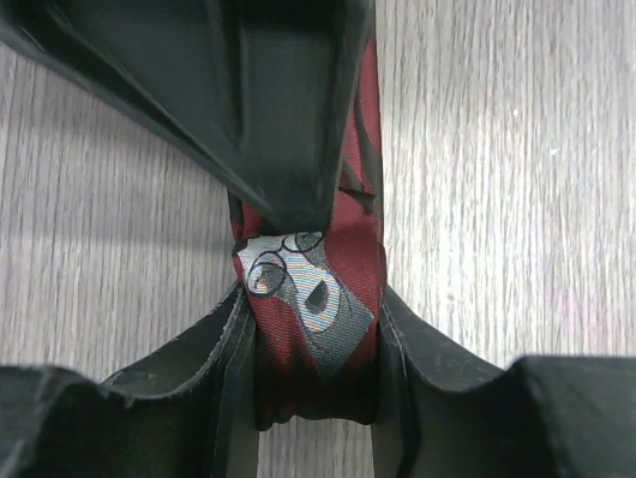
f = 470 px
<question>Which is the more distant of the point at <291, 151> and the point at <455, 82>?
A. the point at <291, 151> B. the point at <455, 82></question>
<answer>B</answer>
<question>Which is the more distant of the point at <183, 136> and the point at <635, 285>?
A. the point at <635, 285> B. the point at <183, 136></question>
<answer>A</answer>
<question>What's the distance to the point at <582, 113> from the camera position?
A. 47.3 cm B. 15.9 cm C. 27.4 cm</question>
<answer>B</answer>
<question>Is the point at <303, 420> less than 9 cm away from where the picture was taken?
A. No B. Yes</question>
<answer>A</answer>
